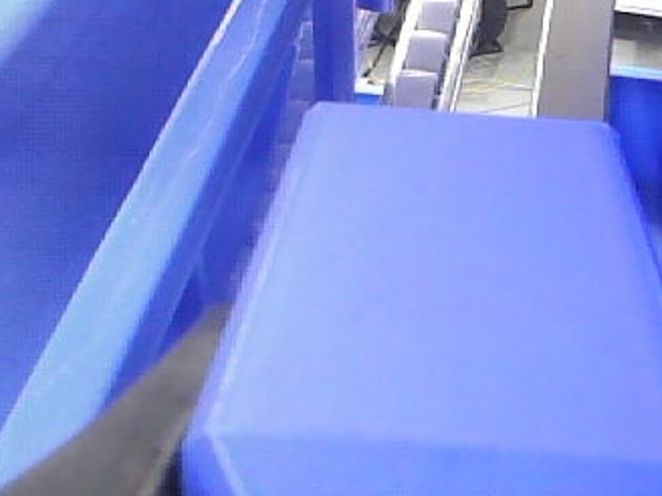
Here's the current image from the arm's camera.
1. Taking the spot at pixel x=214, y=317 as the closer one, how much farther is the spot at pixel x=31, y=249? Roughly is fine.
0.36 m
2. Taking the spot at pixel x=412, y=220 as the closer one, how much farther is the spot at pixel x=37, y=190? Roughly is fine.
0.39 m
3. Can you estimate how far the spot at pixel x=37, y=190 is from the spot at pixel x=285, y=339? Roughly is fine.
0.43 m
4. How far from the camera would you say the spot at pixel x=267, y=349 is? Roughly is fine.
0.09 m
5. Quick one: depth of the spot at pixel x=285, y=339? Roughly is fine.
0.09 m
